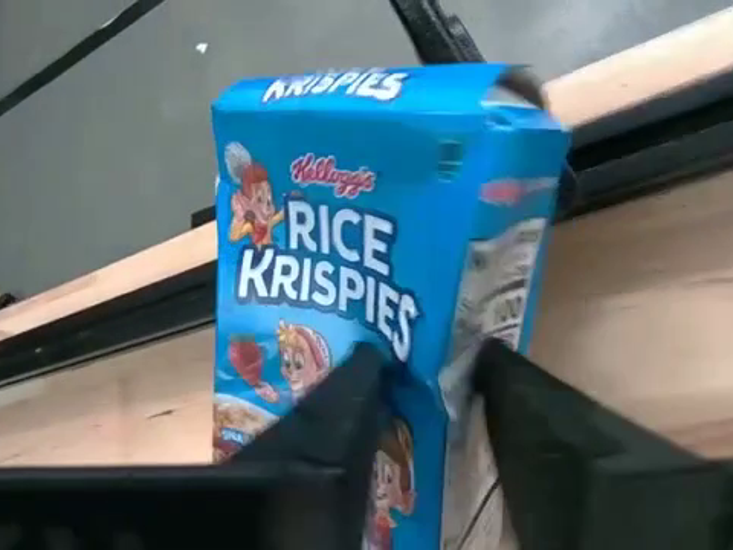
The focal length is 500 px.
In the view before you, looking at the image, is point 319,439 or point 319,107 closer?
point 319,439

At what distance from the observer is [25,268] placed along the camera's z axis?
6.452 feet

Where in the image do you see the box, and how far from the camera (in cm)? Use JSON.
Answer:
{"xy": [377, 229], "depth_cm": 9.9}

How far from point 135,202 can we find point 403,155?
1.778 m

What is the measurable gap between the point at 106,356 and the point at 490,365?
0.214 m

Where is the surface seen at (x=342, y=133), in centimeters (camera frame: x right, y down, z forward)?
(-0.4, -2.7, 9.7)

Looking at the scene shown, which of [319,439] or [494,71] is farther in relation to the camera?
[494,71]

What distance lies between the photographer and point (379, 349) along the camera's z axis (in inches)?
4.03

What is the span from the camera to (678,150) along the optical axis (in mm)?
127

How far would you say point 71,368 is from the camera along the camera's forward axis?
25.6 centimetres

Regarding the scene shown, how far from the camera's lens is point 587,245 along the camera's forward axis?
0.146 m

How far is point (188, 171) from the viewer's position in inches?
61.61

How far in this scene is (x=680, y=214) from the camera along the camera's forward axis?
135 millimetres

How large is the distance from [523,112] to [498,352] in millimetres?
44

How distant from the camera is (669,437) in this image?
0.130m

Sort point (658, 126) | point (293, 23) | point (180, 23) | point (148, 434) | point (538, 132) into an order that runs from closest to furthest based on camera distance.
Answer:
point (538, 132), point (658, 126), point (148, 434), point (293, 23), point (180, 23)

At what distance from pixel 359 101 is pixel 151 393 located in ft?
0.604

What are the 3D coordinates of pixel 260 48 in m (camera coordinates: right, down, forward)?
(-0.311, -0.669, 1.472)
